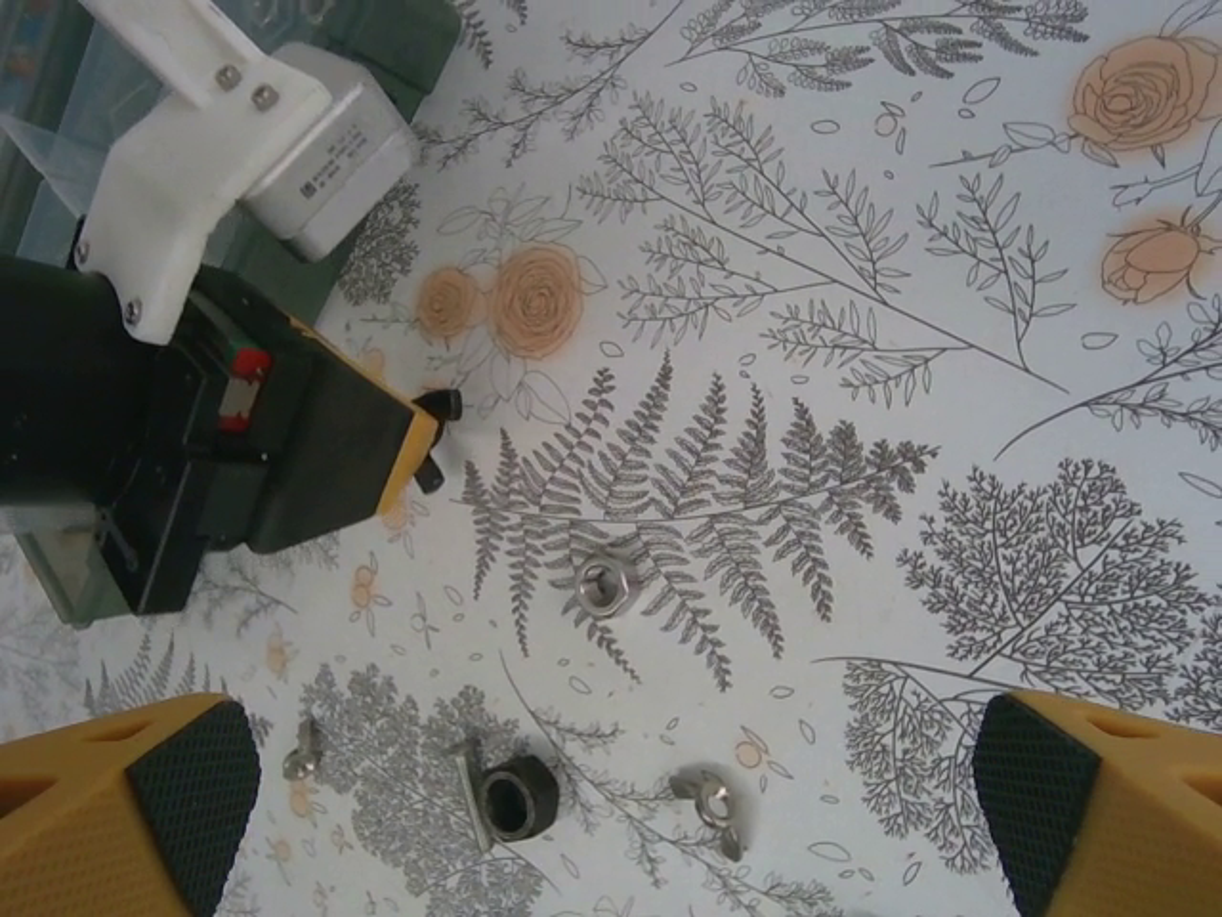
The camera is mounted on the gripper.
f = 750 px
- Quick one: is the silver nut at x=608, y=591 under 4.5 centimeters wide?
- yes
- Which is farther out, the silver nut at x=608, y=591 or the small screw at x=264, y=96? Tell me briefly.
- The silver nut is deeper.
